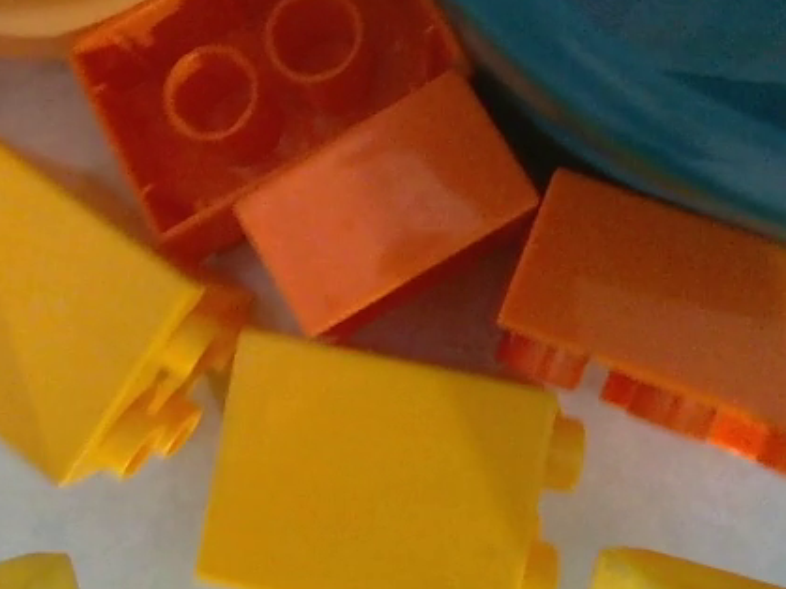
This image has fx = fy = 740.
Would pushing the stray orange brick at pixel (423, 182) to the right, as seen from the camera, move it toward the small red-orange studded plastic brick at pixel (301, 32)? No.
If someone named the wrong side of the stray orange brick at pixel (423, 182) for the small red-orange studded plastic brick at pixel (301, 32) from the camera's view, which side would a correction say: right or left? Left.
With image rows numbered from the top starting at zero, is the row number of the stray orange brick at pixel (423, 182) larger than that of the small red-orange studded plastic brick at pixel (301, 32)? Yes.
